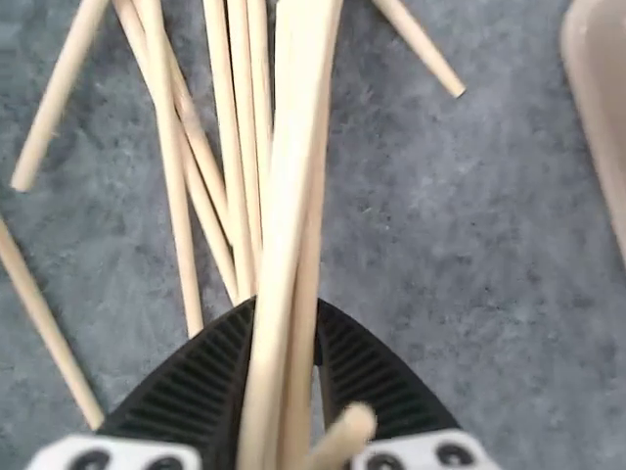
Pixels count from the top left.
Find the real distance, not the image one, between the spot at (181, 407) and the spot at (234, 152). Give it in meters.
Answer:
0.080 meters
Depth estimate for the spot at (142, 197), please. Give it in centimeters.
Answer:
14.9 centimeters
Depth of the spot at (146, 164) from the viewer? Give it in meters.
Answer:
0.145 meters
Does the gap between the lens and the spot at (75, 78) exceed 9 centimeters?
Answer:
yes
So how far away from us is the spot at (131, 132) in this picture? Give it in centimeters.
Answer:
14.2 centimeters
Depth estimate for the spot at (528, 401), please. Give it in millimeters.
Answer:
187 millimeters
